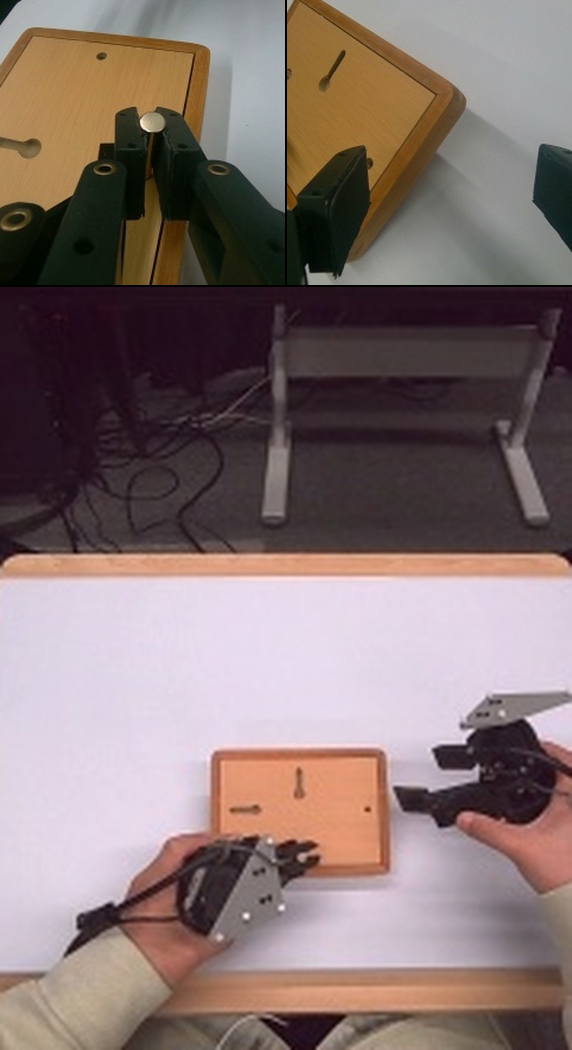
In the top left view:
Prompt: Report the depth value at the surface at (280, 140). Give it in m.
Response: 0.119 m.

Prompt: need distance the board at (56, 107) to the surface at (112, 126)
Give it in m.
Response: 0.031 m.

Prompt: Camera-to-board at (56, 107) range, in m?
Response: 0.125 m.

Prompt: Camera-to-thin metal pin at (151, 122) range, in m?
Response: 0.093 m.

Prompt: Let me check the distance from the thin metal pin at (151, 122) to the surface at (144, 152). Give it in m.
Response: 0.016 m.

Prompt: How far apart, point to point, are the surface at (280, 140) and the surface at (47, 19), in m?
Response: 0.405 m.

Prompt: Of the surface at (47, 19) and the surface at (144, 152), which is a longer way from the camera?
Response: The surface at (47, 19).

